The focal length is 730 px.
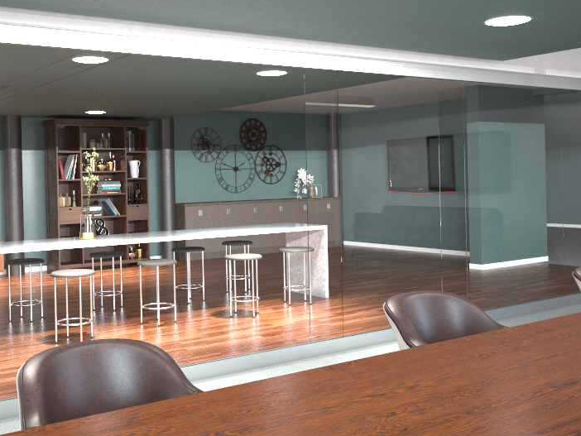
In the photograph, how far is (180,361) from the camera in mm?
4751

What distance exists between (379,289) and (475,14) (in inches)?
80.0

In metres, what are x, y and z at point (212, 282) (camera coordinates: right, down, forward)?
(-0.88, 0.73, 8.29)

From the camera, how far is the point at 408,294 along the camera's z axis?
256 cm

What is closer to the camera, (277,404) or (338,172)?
(277,404)

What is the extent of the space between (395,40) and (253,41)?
968mm

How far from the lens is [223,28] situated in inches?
163

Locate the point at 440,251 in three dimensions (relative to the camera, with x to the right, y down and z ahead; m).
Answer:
(1.11, 0.24, 5.58)

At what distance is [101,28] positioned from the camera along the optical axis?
3.78 meters

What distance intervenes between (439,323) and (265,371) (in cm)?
208

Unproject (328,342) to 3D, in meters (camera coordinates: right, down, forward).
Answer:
(0.25, 0.81, 4.91)

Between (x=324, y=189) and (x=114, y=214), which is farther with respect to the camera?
(x=114, y=214)

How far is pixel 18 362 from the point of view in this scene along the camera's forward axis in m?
4.74

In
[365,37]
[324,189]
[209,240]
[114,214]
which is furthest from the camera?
[209,240]

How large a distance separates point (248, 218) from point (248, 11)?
746cm

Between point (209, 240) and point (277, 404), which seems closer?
point (277, 404)

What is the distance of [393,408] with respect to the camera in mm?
1504

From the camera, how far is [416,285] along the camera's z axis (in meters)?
5.43

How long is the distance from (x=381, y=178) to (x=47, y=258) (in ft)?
19.3

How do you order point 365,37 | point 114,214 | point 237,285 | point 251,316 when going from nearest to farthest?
point 365,37, point 251,316, point 237,285, point 114,214

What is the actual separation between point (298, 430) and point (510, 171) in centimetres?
506

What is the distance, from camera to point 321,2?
11.8 ft

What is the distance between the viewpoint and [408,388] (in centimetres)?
164
